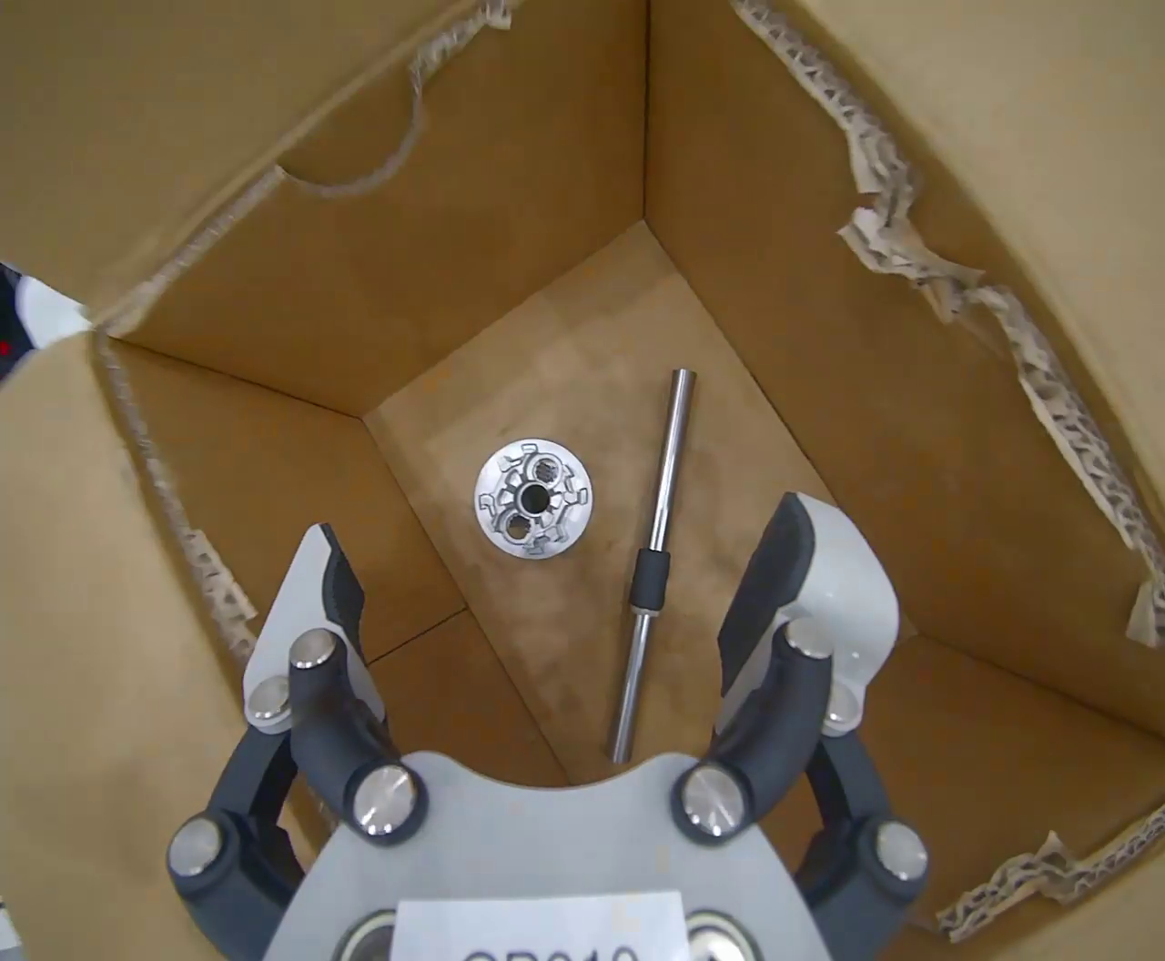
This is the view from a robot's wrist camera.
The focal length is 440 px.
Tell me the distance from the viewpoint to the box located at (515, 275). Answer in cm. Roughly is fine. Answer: That's 26 centimeters.
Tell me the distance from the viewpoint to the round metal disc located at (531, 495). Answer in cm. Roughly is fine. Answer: That's 27 centimeters.
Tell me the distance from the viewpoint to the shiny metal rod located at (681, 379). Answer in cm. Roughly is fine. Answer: That's 26 centimeters.
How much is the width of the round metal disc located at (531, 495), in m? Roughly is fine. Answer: 0.07 meters wide.
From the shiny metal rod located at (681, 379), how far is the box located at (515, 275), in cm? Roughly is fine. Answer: Around 12 centimeters, point to point.
